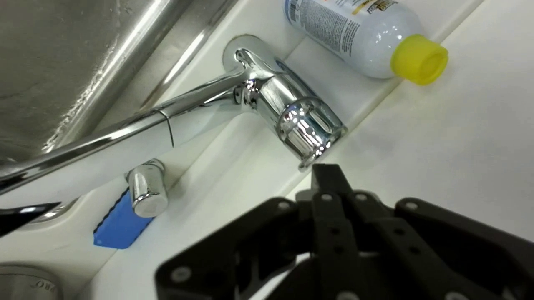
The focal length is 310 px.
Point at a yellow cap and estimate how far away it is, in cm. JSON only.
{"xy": [419, 58], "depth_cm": 23.1}
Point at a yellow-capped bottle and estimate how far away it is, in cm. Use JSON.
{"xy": [368, 29], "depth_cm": 25.1}
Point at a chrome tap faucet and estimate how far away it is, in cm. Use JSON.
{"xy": [260, 88], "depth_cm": 29.3}
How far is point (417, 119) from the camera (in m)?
0.28
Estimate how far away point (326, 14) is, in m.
0.29
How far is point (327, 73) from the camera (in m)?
0.35
